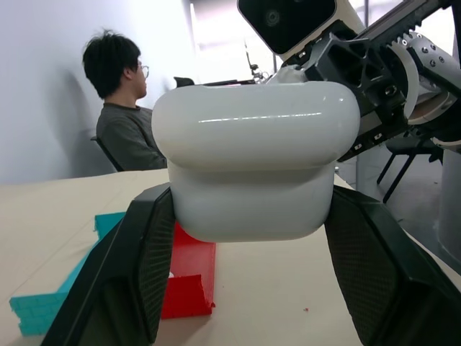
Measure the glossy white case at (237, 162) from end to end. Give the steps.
Real size ≈ 4.8 cm
Edge pixels: (168, 165), (335, 159)
Size in pixels = √((335 − 168)² + (165 − 159)²) = 167 px
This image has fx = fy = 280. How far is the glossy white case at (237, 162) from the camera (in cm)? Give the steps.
Depth = focal length × real size ÷ size in pixels = 280 × 4.8 ÷ 167 = 8.0 cm
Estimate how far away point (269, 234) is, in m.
0.088
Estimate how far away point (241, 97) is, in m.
0.076
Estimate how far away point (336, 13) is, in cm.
14.4
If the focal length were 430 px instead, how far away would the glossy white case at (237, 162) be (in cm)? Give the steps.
Depth = focal length × real size ÷ size in pixels = 430 × 4.8 ÷ 167 = 12.4 cm
